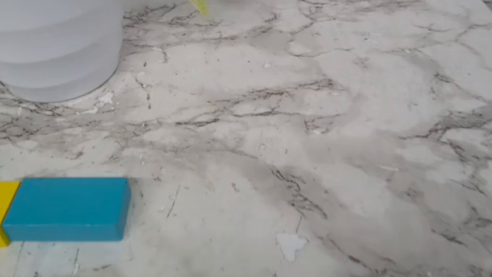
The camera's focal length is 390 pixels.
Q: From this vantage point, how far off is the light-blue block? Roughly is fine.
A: 20 centimetres
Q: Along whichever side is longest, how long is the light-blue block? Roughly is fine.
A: 6 centimetres
